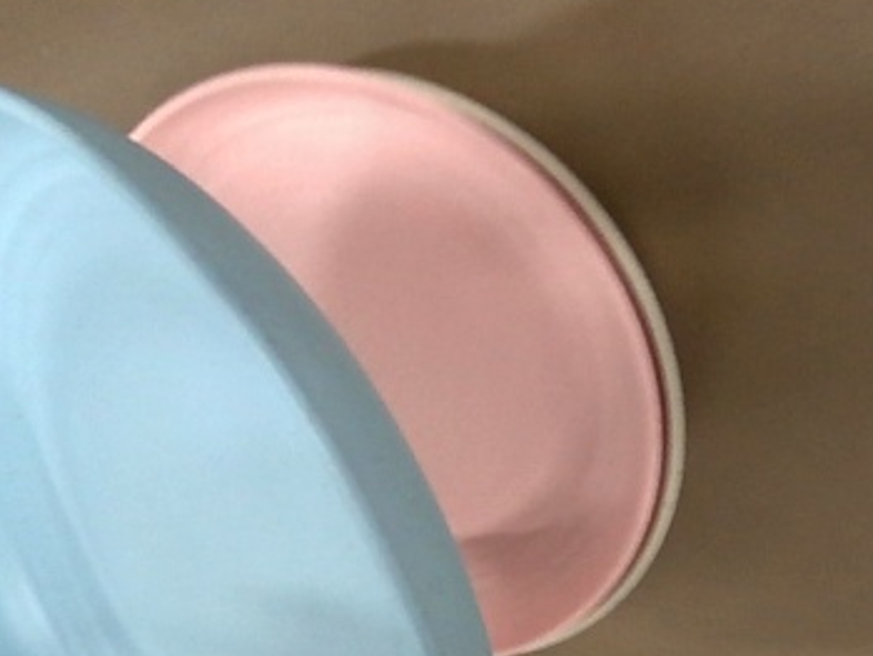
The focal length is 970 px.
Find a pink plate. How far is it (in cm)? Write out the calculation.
Pixel: (470, 270)
Opposite edges: (293, 66), (645, 568)
Apparent size = sqrt((645 - 293)**2 + (568 - 66)**2) = 613 px
Actual size ~ 17.0 cm
Distance = focal length * actual size / apparent size = 970 * 17.0 / 613 = 26.9 cm
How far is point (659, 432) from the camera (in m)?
0.264
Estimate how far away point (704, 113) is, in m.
0.256
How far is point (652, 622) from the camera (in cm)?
32.4
